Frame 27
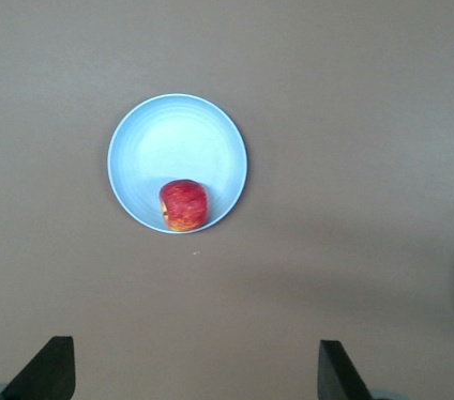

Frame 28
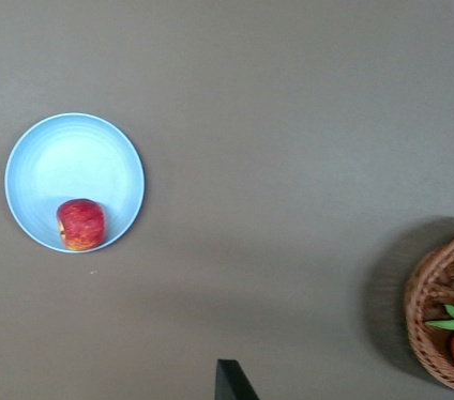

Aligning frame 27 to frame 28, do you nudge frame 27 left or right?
Left.
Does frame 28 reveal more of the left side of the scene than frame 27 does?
No.
